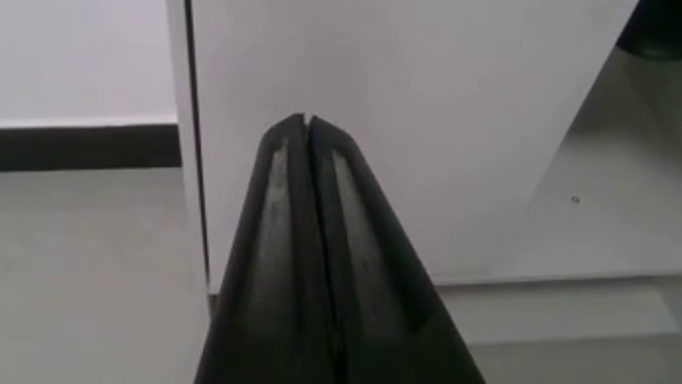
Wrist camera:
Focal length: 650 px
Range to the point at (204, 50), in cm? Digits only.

29.6

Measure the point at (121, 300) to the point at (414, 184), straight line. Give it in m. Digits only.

0.323

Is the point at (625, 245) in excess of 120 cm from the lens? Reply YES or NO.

NO

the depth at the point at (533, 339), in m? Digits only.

0.633

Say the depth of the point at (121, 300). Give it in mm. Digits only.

580

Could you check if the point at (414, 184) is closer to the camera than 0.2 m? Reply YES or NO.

NO

